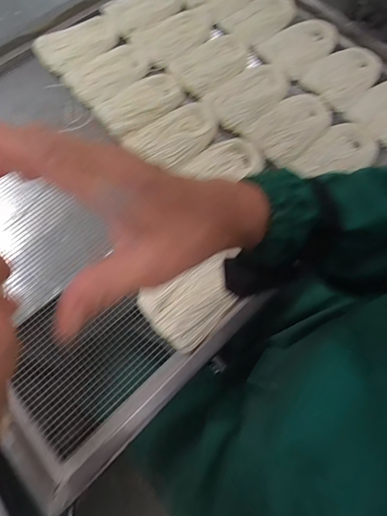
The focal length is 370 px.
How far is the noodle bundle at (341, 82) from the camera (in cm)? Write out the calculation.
Edge pixels: (317, 94), (372, 52)
Real size ~ 11.5 cm
Apparent size = sqrt((372 - 317)**2 + (94 - 52)**2) = 69 px
Depth = focal length * real size / apparent size = 370 * 11.5 / 69 = 61.7 cm
